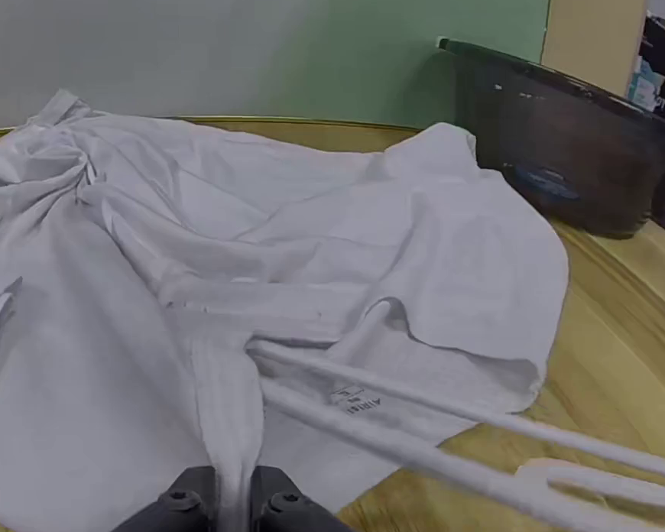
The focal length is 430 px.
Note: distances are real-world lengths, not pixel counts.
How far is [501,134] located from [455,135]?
8.5 cm

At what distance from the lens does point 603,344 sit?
28.8cm

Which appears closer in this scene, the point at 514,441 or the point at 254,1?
the point at 514,441

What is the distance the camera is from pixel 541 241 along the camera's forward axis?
0.352 meters

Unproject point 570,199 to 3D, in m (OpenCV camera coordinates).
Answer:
(0.271, -0.074, 0.451)

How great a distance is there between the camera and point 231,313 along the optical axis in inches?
8.39

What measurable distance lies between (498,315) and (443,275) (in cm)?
4.6

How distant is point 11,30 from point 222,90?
0.283 metres

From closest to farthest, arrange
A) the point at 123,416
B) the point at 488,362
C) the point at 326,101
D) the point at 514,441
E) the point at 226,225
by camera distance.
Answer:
the point at 123,416, the point at 514,441, the point at 488,362, the point at 226,225, the point at 326,101

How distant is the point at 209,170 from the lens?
1.243 feet

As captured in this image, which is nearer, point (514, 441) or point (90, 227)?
point (514, 441)

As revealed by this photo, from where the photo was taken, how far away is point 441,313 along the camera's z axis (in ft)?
0.854

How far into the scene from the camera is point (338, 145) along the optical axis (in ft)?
1.747

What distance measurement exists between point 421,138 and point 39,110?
0.456m

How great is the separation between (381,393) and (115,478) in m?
0.122

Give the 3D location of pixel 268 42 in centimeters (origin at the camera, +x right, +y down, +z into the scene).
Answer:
(-7.1, -29.1, 51.7)

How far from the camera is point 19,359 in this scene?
155 mm

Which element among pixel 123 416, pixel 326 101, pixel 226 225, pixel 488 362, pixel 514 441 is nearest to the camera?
pixel 123 416

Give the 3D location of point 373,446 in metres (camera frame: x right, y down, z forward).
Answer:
(0.019, 0.074, 0.171)

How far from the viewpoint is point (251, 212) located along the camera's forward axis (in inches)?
12.70

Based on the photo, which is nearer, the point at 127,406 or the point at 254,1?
the point at 127,406

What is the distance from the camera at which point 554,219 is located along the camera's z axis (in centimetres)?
47.2

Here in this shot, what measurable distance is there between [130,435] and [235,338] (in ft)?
0.226
